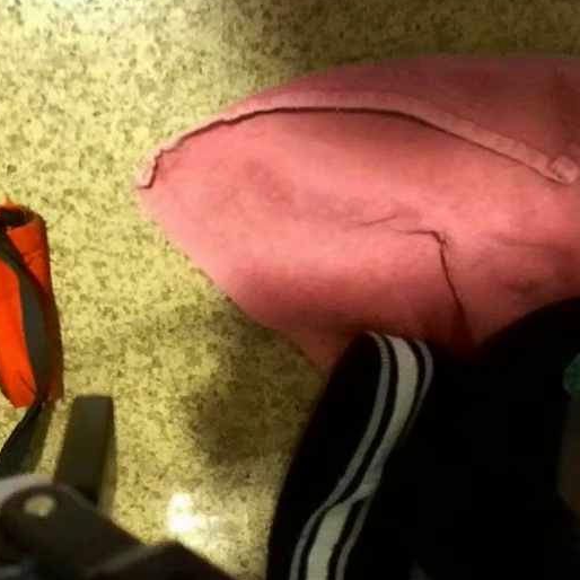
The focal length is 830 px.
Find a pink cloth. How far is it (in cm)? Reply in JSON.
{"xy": [421, 195], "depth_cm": 42.3}
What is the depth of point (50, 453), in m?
0.495
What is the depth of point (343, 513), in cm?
47.2
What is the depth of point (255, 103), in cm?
40.8
